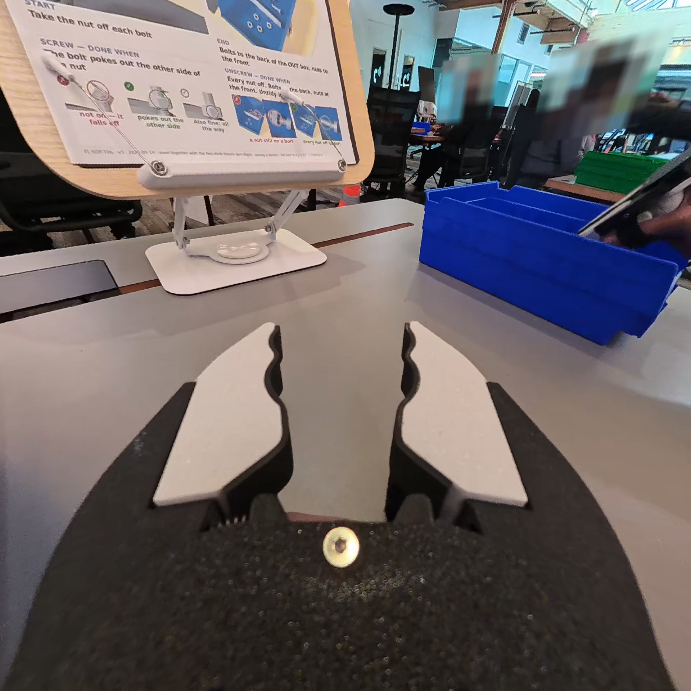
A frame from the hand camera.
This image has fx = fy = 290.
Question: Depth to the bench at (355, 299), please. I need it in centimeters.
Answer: 36.5 centimeters

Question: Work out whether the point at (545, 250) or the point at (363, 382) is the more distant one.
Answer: the point at (545, 250)

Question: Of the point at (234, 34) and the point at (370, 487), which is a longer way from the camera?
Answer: the point at (234, 34)

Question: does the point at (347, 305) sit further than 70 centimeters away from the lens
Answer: no

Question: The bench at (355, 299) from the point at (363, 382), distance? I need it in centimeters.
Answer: 14.3 centimeters

